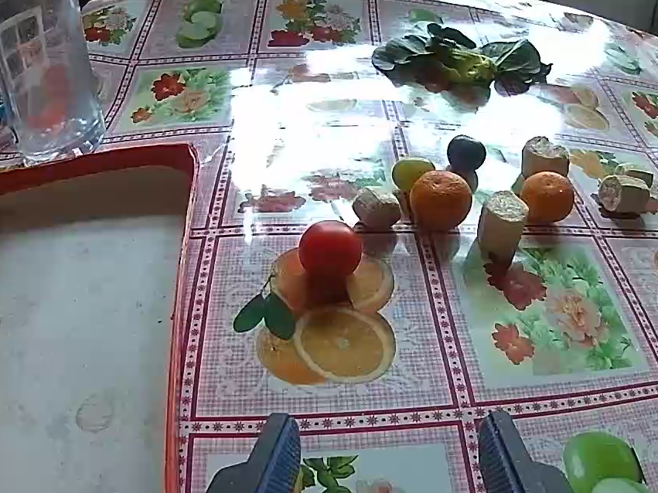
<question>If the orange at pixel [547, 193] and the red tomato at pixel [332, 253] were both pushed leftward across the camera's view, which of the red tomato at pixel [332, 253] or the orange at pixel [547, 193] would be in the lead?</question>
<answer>the red tomato</answer>
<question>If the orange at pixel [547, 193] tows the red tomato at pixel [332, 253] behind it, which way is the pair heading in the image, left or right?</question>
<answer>right</answer>
